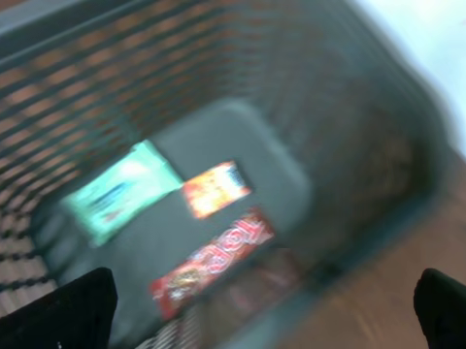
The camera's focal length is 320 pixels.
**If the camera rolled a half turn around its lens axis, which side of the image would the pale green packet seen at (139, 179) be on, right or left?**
right

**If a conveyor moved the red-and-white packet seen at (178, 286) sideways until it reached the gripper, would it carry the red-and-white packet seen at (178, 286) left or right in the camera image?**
right

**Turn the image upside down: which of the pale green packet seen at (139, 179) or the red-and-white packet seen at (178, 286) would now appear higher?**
the red-and-white packet

